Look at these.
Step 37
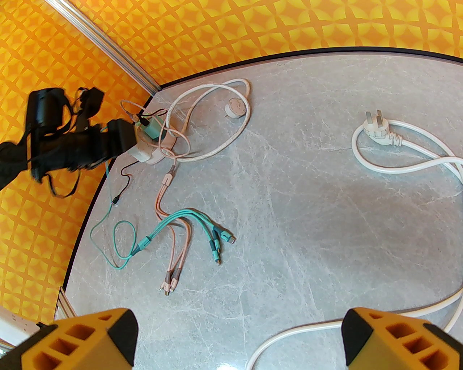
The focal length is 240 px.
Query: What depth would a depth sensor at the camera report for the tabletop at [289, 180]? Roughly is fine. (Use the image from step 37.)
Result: about 315 millimeters
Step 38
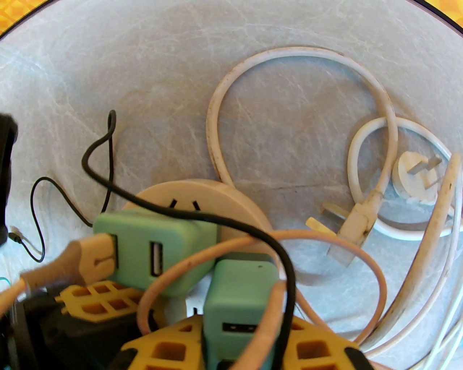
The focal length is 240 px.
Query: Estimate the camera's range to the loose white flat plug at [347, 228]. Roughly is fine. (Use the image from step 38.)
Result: about 117 millimeters
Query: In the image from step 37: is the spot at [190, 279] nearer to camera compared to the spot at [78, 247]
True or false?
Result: true
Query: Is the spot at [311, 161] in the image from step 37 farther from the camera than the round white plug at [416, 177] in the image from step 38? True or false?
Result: true
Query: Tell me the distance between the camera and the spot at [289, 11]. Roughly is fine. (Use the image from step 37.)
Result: about 357 millimeters
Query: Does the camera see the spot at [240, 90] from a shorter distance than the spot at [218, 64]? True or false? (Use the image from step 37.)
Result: true
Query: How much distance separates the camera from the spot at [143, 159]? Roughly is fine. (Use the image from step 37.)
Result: about 474 millimeters
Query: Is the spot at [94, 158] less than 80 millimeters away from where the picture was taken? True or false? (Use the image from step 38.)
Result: false
